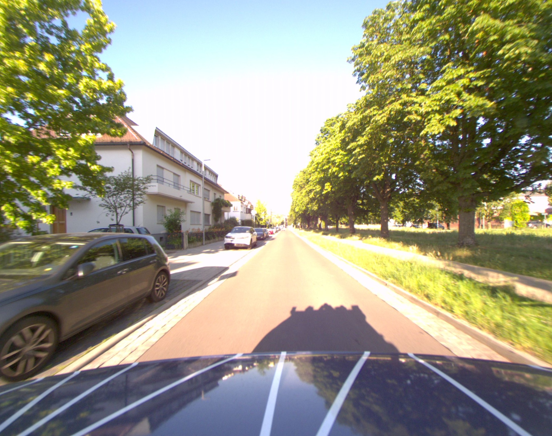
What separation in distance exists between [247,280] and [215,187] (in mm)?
28767

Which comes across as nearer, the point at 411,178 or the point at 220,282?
the point at 220,282

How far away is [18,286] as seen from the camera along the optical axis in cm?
311

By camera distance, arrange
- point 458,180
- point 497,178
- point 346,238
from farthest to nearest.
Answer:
point 346,238 > point 497,178 > point 458,180

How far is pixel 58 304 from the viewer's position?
2941 millimetres

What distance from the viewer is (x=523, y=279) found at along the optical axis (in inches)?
248

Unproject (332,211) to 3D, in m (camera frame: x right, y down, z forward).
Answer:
(7.98, -0.83, 34.48)

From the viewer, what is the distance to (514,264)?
25.5 feet

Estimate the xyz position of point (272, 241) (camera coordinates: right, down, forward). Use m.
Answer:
(-0.39, 2.60, 26.27)

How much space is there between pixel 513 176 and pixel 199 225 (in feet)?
84.0

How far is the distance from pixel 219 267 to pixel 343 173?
37.7 feet

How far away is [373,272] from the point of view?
8.13 m

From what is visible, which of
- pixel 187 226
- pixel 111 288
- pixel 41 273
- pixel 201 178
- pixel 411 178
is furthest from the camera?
pixel 201 178

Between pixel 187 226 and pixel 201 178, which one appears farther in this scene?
pixel 201 178

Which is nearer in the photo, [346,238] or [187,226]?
[187,226]

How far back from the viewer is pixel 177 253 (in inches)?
606

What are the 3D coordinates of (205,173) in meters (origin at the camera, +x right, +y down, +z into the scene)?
(-9.24, -5.84, 33.10)

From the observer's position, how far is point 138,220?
17754 mm

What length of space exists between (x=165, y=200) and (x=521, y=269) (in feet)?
69.1

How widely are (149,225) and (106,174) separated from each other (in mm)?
10754

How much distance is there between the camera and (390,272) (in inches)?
302

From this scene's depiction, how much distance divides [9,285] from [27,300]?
2.27ft

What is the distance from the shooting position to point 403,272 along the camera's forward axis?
24.9ft
